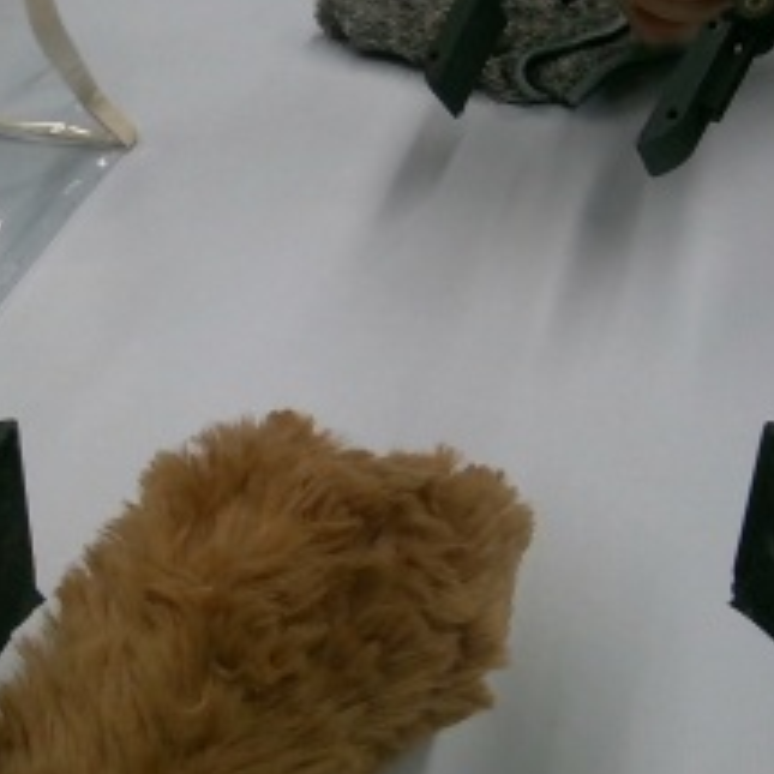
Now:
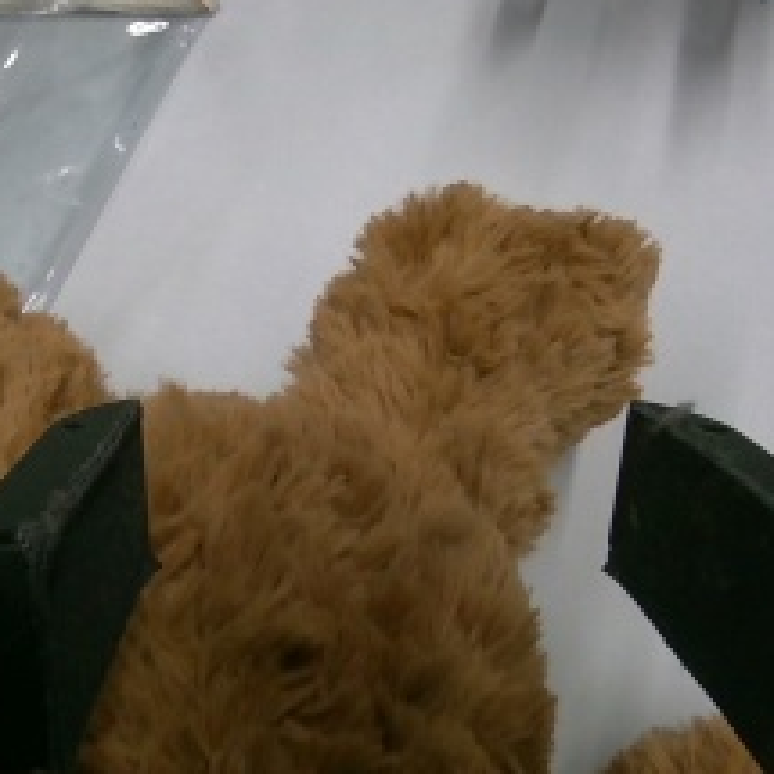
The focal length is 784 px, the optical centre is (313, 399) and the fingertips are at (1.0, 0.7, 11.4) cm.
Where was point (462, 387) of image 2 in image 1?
[221, 716]
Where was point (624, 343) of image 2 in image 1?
[473, 639]
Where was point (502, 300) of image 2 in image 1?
[298, 590]
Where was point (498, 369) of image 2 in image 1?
[275, 690]
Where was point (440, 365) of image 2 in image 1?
[195, 685]
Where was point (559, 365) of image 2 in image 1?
[374, 673]
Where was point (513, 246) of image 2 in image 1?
[322, 515]
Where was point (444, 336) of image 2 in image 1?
[206, 642]
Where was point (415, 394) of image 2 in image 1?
[148, 730]
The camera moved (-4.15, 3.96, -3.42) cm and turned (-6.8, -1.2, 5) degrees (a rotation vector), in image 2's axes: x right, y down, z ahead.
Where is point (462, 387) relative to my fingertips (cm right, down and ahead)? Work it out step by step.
Same point in image 1: (221, 716)
Lens distortion: small
Corrected for the turn = (221, 716) rotated by (6.8, 1.2, -5) degrees = (264, 618)
Shift in y = 618 − 387 = 231 px
Pixels from centre = 618 − 399 = 219 px
Depth = (focal length × move down − pixels from centre × move ahead) / shift = (784 × 3.96 − 219 × (-3.42)) / 231 = (3104.64 − (-748.98)) / 231 = 3853.62 / 231 = 16.7 cm
Right of the camera = (x − centre x) × depth / focal length = (462 − 313) × 16.7 / 784 = 3.2 cm
Down from the camera = (y − centre y) × depth / focal length = (387 − 399) × 16.7 / 784 = -0.3 cm
Offset = (right, down, depth) − fingertips = (3.2, -0.3, 16.7) − (1.0, 0.7, 11.4) = (2.2, -1.0, 5.3) cm
Would the fingertips close on that exact spot? no
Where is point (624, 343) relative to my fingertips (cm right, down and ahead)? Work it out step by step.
Same point in image 1: (473, 639)
Lens distortion: small
Corrected for the turn = (473, 639) rotated by (6.8, 1.2, -5) degrees = (501, 526)
Shift in y = 526 − 343 = 183 px
Pixels from centre = 526 − 399 = 127 px
Depth = (focal length × move down − pixels from centre × move ahead) / shift = (784 × 3.96 − 127 × (-3.42)) / 183 = (3104.64 − (-434.34)) / 183 = 3538.98 / 183 = 19.3 cm
Right of the camera = (x − centre x) × depth / focal length = (624 − 313) × 19.3 / 784 = 7.7 cm
Down from the camera = (y − centre y) × depth / focal length = (343 − 399) × 19.3 / 784 = -1.4 cm
Offset = (right, down, depth) − fingertips = (7.7, -1.4, 19.3) − (1.0, 0.7, 11.4) = (6.7, -2.1, 7.9) cm
Would the fingertips close on that exact spot? no
